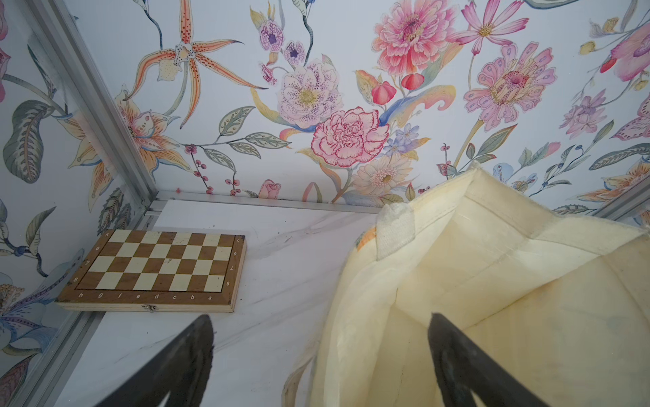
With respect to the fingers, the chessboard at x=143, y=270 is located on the left.
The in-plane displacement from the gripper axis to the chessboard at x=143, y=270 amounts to 285mm to the left and 173mm down.
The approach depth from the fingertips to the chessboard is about 214mm.
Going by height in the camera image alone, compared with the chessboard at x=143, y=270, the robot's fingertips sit lower.
